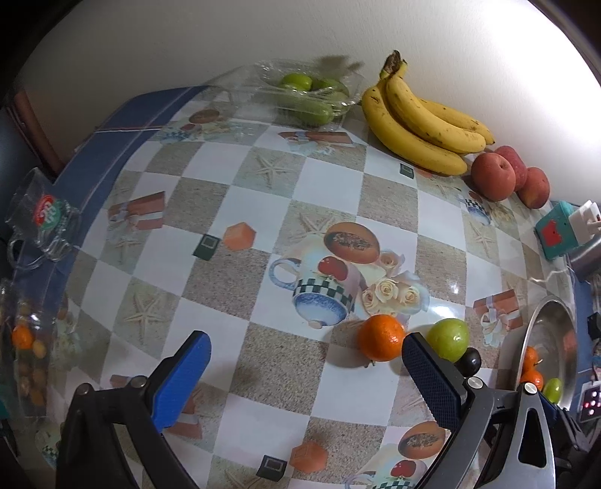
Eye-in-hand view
Operator: Is the spot at pixel column 492, row 186 nearer than 10 cm to the camera or not?
Robot: No.
Operator: Tell me how far it is between the spot at pixel column 242, row 168 and the spot at pixel column 196, row 84.
Robot: 32.5 cm.
Operator: is the spot at pixel column 242, row 168 behind the spot at pixel column 196, row 84 depth-wise
Robot: No.
Operator: What distance is the spot at pixel column 387, row 161 from the camera at?
Robot: 25.5 cm.
